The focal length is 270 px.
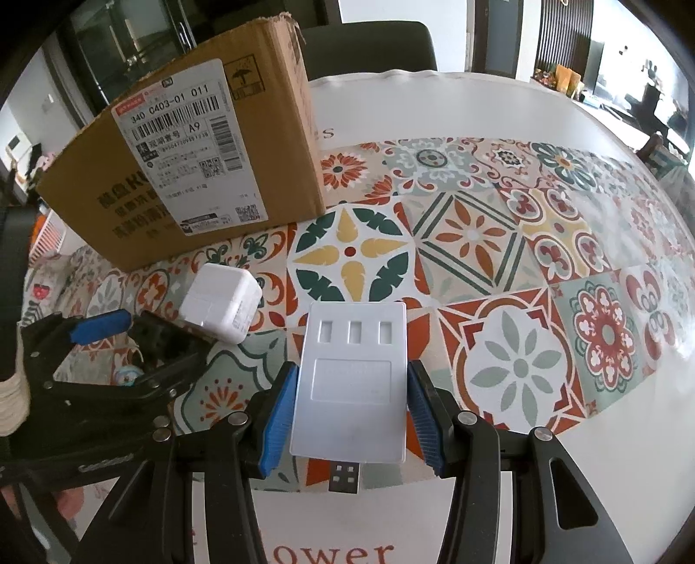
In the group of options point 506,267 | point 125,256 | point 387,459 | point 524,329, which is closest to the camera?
point 387,459

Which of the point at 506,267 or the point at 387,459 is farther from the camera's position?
the point at 506,267

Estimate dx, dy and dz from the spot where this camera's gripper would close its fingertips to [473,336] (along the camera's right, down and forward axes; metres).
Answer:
(0.073, -0.014, 0.020)

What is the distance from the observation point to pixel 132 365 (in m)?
0.15

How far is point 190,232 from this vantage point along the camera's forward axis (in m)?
0.19

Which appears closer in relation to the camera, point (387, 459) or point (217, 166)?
point (387, 459)

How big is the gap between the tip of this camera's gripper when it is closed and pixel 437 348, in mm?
53

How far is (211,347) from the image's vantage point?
0.17 m

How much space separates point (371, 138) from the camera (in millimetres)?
255

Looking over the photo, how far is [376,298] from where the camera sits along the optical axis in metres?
0.17

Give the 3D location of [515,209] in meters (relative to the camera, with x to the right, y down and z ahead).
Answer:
(0.141, -0.077, 0.190)

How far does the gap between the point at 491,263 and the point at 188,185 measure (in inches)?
8.53

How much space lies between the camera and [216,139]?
0.399 ft

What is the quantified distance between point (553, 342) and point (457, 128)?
26.3 cm

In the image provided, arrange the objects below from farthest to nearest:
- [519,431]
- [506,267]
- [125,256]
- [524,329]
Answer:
[125,256] → [506,267] → [524,329] → [519,431]

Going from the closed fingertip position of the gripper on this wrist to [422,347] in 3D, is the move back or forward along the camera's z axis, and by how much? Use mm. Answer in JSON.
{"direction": "forward", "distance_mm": 21}

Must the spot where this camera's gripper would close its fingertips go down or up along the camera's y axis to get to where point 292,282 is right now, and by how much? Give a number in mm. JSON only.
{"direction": "up", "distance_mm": 48}

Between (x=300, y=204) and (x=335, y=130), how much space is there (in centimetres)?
15.8

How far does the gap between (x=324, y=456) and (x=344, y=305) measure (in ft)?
0.23

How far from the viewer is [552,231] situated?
0.575ft

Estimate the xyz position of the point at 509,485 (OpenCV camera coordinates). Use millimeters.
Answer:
(91, 107, 106)

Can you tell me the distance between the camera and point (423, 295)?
0.542 feet

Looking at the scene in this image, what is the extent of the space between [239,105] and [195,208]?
89 millimetres

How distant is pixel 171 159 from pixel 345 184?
0.15 meters

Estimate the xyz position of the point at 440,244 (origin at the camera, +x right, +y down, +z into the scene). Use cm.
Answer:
(6.3, -3.9, 18.0)

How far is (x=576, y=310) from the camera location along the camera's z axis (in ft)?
0.47

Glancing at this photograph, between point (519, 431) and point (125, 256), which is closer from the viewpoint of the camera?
point (519, 431)
